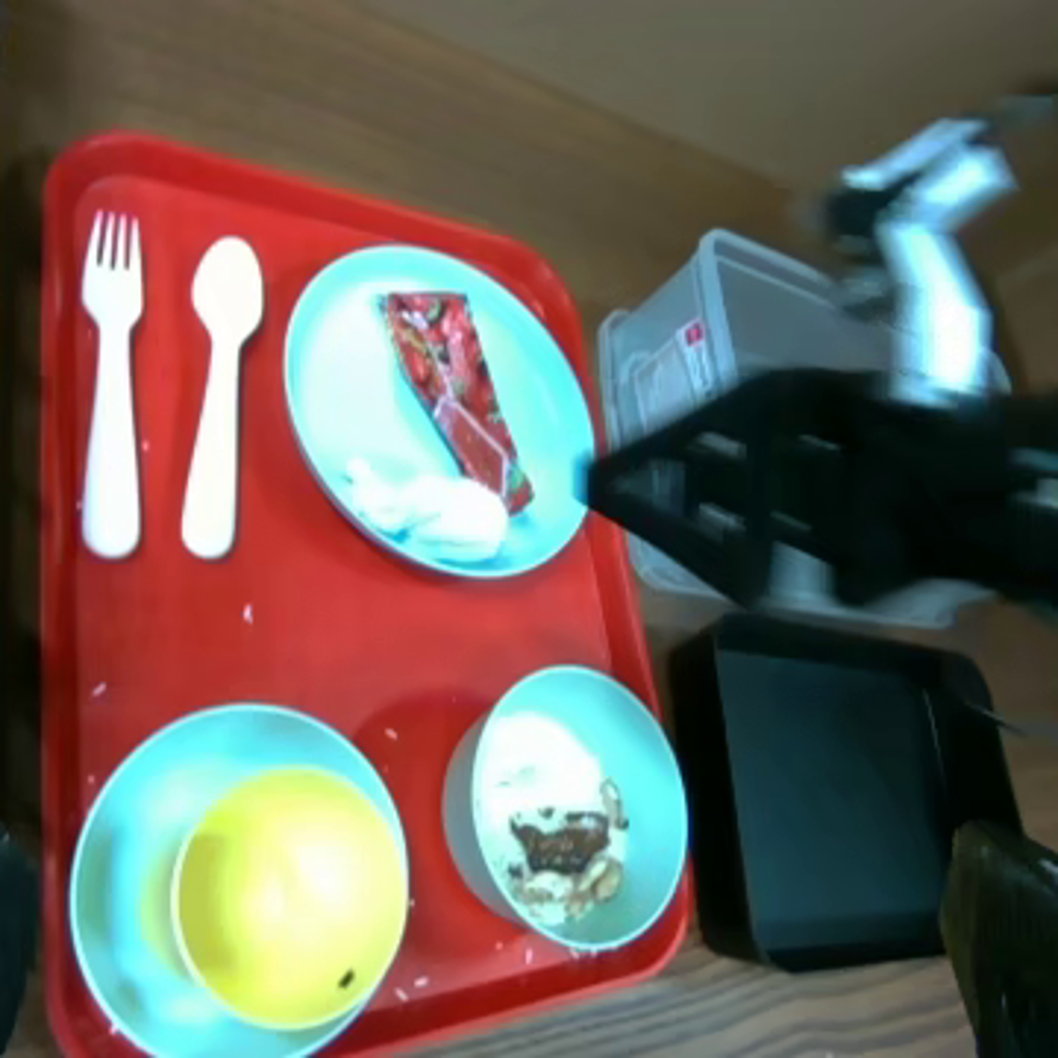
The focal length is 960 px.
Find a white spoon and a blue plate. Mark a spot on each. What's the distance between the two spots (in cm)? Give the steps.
White spoon: at (230, 289), depth ≈ 44.6 cm
Blue plate: at (354, 407), depth ≈ 46.9 cm
Offset in the image plane ≈ 7.6 cm
Depth offset = 46.9 − 44.6 = 2.3 cm
Total distance = √(offset in the image plane² + depth offset²) = √(7.6² + 2.3²) = 7.9 cm
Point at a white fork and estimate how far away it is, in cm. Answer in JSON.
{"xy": [113, 263], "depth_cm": 42.1}
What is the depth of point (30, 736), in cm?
33.9
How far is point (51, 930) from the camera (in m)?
0.32
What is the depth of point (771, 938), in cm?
50.3
